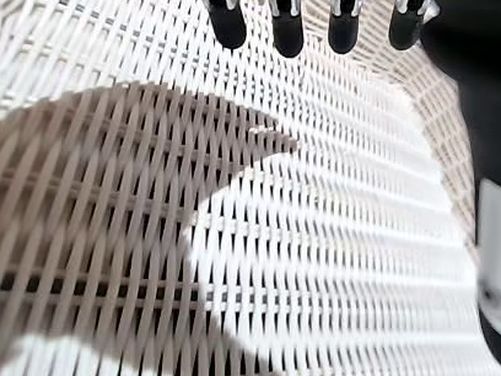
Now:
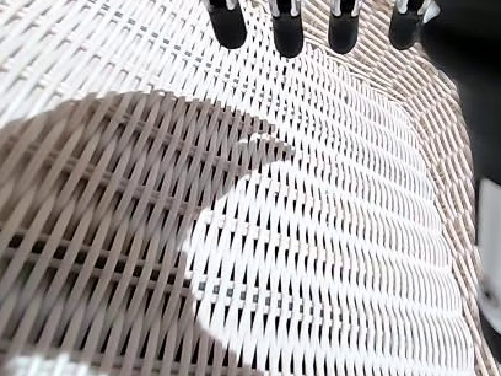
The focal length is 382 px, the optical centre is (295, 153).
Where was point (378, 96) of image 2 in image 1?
[379, 81]
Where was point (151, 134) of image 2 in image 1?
[190, 155]
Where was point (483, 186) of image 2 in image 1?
on the gripper
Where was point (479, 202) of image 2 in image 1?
on the gripper
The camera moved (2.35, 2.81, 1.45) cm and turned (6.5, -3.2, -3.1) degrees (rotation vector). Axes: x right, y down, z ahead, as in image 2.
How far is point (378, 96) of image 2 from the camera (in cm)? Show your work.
Match in image 1: (379, 81)
Lens distortion: small
Without the rotation = (379, 81) rotated by (-6.5, 3.2, 3.1) degrees = (403, 130)
Shift in y = 130 - 96 = 34 px
Pixels from centre = 130 - 153 = -23 px
Depth = (focal length * move down - pixels from centre * move ahead) / shift = (382 * 2.81 - (-23) * 1.45) / 34 = (1073.42 - (-33.35)) / 34 = 1106.77 / 34 = 32.6 cm
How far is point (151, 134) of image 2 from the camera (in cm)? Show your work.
Match in image 1: (190, 155)
Lens distortion: small
Without the rotation = (190, 155) rotated by (-6.5, 3.2, 3.1) degrees = (211, 193)
Shift in x = 211 - 151 = 60 px
Pixels from centre = 211 - 295 = -84 px
Depth = (focal length * move right - pixels from centre * move ahead) / shift = (382 * 2.35 - (-84) * 1.45) / 60 = (897.7 - (-121.8)) / 60 = 1019.5 / 60 = 17.0 cm
